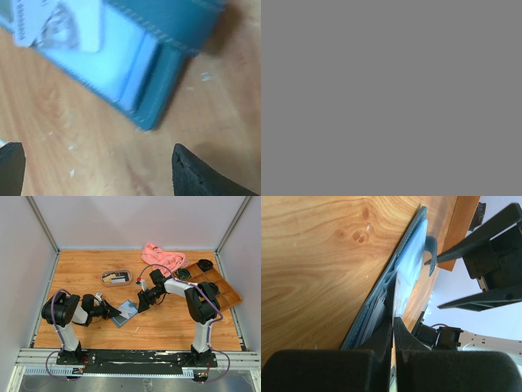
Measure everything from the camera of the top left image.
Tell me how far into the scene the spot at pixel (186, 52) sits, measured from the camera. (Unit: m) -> 0.135 meters
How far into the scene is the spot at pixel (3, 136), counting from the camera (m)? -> 0.233 meters
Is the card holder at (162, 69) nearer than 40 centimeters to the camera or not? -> Yep
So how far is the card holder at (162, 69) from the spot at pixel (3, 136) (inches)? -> 5.1 inches
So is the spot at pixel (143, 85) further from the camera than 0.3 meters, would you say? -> Nope
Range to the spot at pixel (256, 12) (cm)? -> 13.3 centimeters
